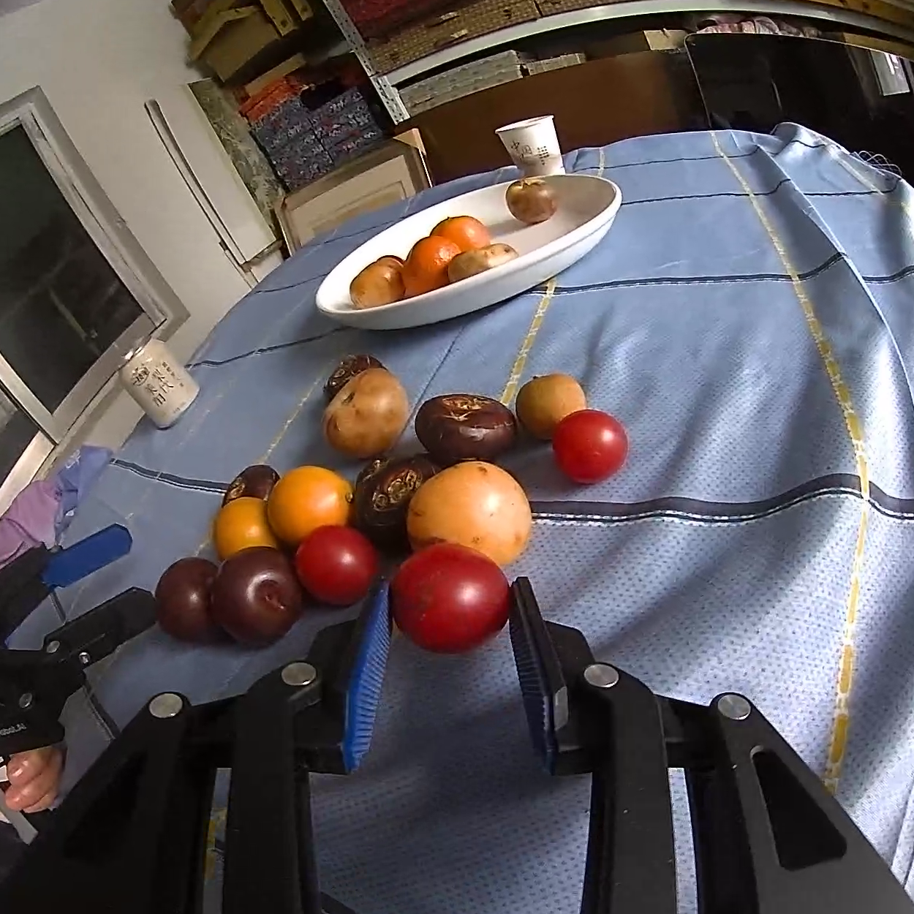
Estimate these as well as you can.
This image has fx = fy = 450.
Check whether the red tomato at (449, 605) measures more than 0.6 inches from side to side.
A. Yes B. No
A
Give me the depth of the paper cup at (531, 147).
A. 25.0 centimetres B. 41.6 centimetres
B
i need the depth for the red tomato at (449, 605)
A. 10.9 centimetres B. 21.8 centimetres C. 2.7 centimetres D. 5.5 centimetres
A
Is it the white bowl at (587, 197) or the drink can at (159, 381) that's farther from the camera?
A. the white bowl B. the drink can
B
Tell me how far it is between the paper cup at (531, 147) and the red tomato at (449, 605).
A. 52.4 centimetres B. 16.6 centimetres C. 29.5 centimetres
A
